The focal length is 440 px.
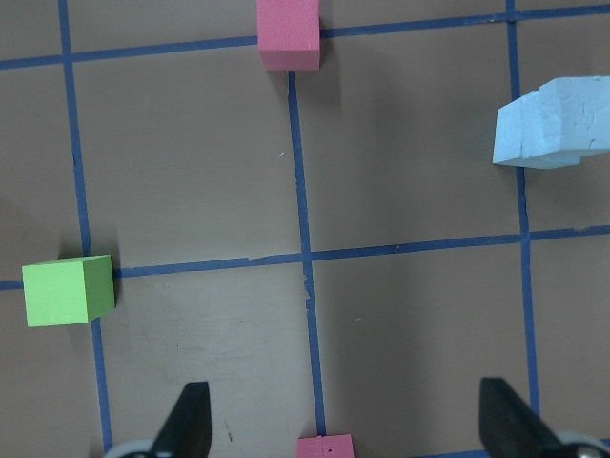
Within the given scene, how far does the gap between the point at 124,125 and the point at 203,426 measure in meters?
0.423

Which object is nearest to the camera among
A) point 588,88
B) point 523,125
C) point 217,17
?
point 588,88

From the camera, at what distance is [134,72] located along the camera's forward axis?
0.481 metres

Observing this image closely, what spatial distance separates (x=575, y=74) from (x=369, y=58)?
22.5cm

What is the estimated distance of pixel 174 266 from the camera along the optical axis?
488 mm

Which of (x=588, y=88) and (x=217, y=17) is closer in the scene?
(x=588, y=88)

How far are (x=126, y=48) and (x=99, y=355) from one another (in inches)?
13.34

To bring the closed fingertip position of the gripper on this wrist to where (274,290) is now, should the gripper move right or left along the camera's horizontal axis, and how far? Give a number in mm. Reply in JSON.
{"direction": "left", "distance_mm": 48}

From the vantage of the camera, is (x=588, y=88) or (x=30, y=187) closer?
(x=588, y=88)

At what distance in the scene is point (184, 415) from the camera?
0.123 meters

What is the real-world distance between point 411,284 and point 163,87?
34.6 cm

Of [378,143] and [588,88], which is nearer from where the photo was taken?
[588,88]

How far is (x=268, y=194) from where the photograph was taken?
1.589 feet

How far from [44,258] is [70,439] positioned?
20.6cm

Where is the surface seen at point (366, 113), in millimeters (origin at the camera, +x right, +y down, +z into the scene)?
(64, -128, 481)

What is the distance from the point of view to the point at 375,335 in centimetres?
48.9

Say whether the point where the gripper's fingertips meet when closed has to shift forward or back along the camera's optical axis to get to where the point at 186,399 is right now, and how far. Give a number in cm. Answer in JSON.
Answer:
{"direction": "back", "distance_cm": 2.8}

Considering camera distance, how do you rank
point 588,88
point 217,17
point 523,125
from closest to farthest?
1. point 588,88
2. point 523,125
3. point 217,17

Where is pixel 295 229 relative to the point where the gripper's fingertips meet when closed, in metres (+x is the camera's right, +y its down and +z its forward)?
(-0.025, -0.059, 0.325)

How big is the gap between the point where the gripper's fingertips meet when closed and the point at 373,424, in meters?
0.372

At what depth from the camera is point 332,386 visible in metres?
0.491

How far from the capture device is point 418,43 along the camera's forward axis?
0.479 metres

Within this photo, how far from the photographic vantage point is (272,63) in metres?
0.459

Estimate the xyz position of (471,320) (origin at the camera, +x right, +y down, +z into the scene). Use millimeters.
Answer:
(181, 98, 487)

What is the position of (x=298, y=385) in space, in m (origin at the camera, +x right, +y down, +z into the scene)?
(-0.010, 0.172, 0.491)

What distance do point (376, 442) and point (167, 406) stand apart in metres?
0.236

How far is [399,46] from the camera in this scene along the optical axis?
0.479 metres
